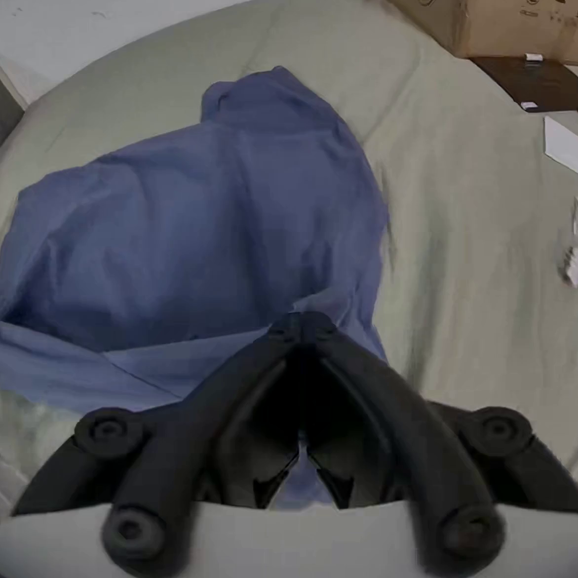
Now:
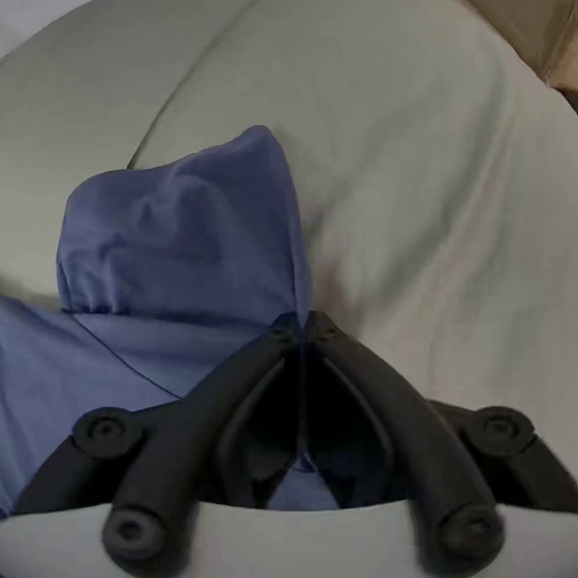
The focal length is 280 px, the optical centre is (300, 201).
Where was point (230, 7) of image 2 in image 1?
[245, 44]
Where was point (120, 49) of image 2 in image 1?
[173, 76]
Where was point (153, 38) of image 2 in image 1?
[197, 67]
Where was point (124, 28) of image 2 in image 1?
[168, 63]
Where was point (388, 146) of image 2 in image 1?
[346, 101]
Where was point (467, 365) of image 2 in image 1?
[399, 178]
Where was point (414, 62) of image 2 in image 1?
[361, 61]
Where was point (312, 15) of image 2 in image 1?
[299, 44]
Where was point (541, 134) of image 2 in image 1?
[442, 83]
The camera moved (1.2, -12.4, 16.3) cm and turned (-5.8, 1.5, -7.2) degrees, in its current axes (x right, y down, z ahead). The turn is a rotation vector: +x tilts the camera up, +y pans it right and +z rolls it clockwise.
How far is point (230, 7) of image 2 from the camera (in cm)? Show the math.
Match in image 1: (245, 44)
Lens distortion: too large to triangulate
Depth by eye ≈ 31.0 cm
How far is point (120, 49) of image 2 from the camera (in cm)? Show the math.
Match in image 1: (173, 76)
Lens distortion: too large to triangulate
Depth by eye ≈ 29.1 cm
